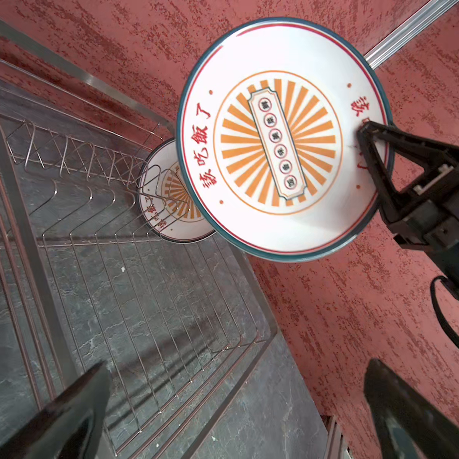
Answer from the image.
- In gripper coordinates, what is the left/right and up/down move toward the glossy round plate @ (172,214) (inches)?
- Go 4.3 in to the left and 3.6 in down.
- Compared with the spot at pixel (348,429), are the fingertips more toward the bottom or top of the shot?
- The fingertips are closer to the top edge than the spot at pixel (348,429).
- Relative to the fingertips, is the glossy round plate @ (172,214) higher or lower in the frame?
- In the frame, the glossy round plate @ (172,214) appears higher than the fingertips.
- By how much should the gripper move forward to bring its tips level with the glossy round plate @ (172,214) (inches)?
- About 13.3 in along the axis.
